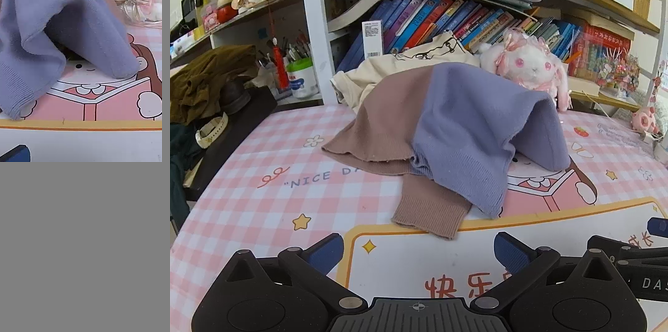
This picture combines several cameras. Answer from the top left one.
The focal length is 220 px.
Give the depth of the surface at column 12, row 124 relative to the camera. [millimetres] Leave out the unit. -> 258
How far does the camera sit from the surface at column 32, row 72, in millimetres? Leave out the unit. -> 284
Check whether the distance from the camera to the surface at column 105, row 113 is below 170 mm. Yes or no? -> No
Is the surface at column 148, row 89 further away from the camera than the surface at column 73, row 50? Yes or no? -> No
